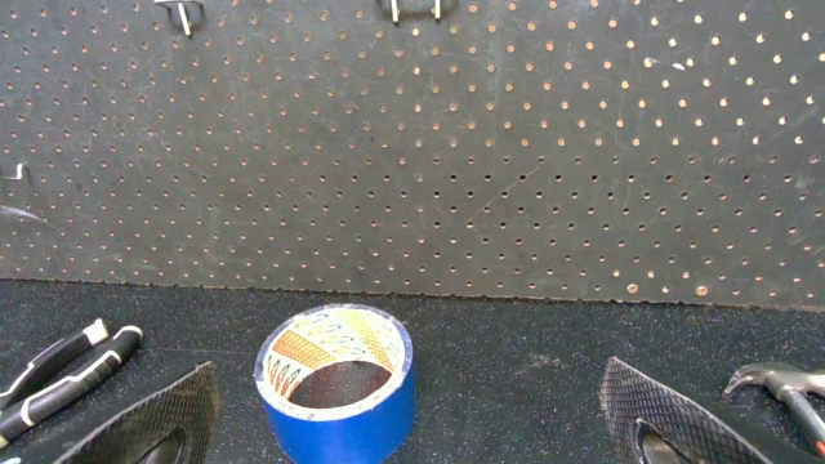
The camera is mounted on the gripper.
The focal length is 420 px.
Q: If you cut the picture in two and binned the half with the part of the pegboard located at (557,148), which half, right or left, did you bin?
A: Right.
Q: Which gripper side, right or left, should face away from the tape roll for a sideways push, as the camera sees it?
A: Right.
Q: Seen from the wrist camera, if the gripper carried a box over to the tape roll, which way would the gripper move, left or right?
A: Left.
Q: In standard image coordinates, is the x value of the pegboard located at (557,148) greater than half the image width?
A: Yes.
